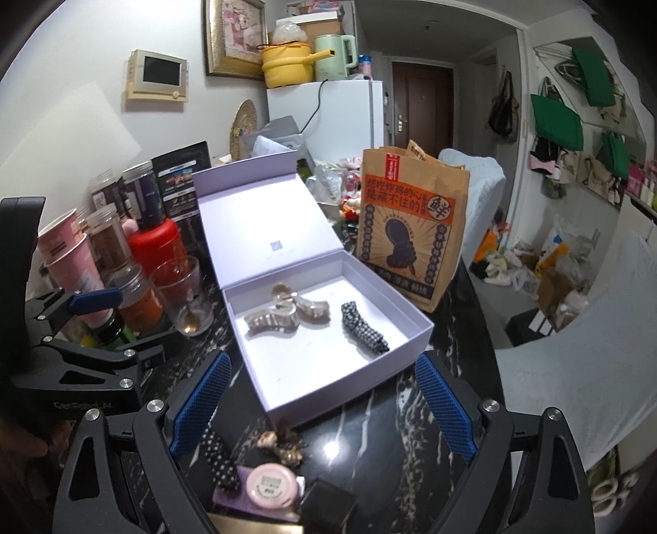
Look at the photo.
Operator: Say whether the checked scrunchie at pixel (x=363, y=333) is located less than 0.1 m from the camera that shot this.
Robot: nope
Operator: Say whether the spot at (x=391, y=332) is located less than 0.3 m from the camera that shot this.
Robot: nope
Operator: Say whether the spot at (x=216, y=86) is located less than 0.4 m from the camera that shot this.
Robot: nope
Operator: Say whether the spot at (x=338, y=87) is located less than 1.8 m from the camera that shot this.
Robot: yep
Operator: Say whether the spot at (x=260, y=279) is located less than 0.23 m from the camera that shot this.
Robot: nope
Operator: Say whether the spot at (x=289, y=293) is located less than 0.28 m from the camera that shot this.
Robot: nope
